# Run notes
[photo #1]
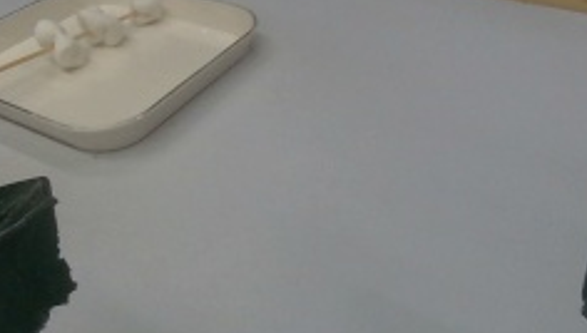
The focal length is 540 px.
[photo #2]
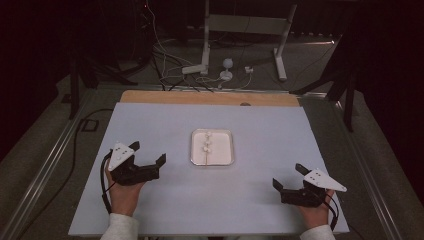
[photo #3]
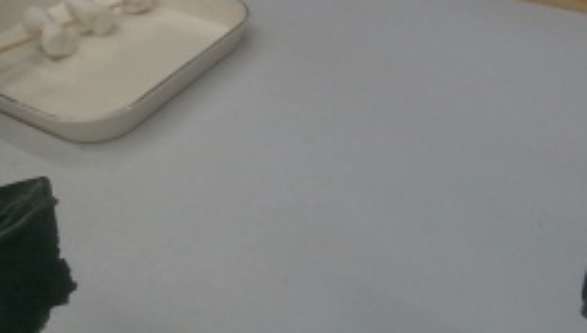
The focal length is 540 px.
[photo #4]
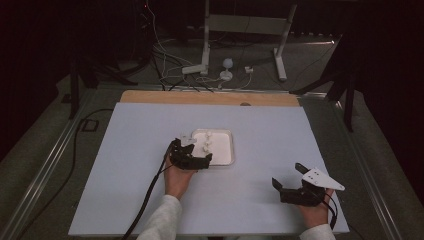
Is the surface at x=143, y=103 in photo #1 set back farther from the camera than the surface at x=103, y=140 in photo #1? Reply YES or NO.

YES

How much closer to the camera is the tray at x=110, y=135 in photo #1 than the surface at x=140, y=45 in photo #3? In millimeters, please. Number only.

75

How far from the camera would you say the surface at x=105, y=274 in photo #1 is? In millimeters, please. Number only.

202

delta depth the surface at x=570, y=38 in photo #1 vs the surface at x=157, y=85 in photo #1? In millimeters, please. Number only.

51

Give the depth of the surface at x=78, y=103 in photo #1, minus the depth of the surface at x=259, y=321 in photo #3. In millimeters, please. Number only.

103

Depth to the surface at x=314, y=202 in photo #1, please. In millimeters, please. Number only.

235

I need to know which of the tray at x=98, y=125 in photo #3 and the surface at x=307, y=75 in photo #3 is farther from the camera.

surface at x=307, y=75 in photo #3

